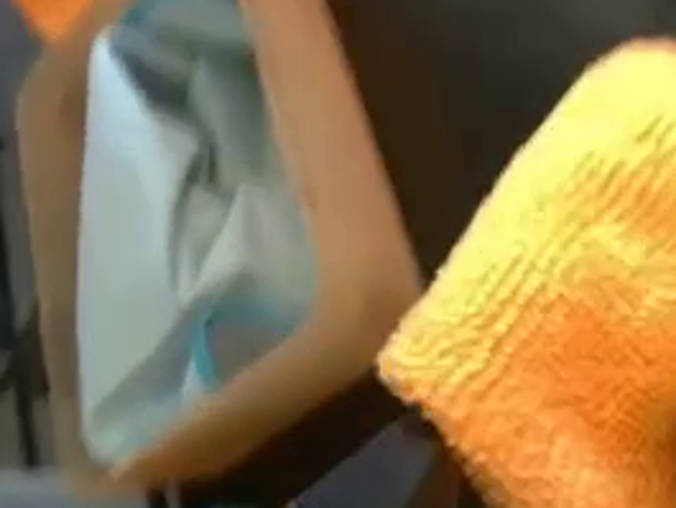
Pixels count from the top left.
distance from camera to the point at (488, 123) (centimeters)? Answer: About 30.6 cm from the camera.
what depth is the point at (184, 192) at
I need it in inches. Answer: 13.3 in or so.
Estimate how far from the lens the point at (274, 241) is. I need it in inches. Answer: 12.5 in.
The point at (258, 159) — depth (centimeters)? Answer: 33.7 cm, roughly.
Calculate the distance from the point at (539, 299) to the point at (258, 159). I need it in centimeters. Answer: Around 24.9 cm.
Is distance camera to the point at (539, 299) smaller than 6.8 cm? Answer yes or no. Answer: no
